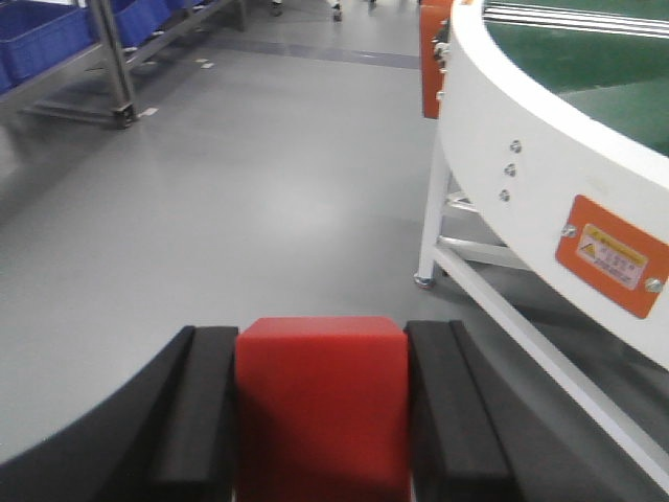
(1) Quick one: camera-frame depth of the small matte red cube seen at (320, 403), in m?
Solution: 0.10 m.
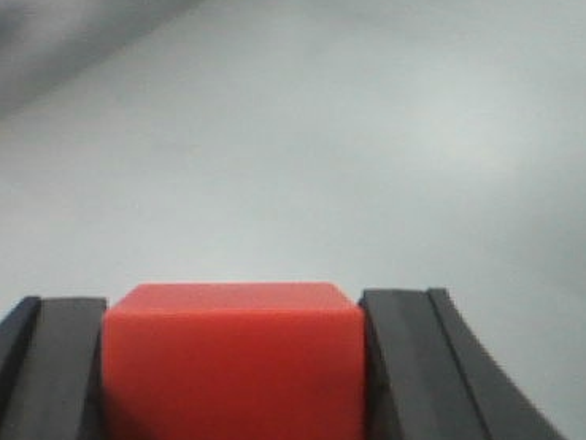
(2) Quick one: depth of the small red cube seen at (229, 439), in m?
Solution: 0.10 m.
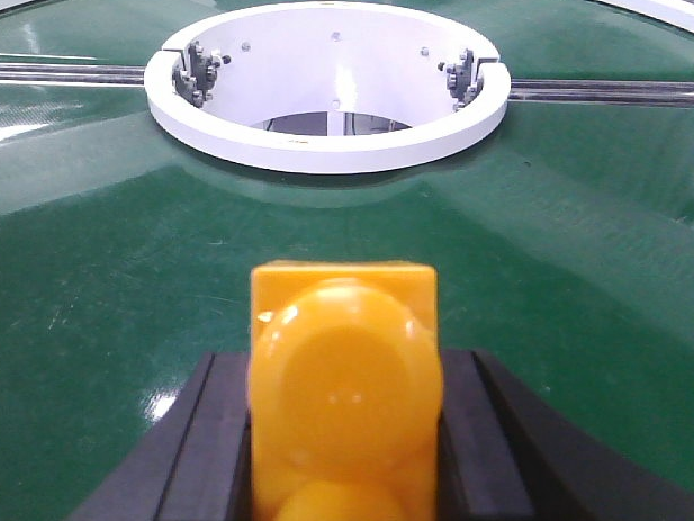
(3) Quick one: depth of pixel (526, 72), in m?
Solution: 0.99 m.
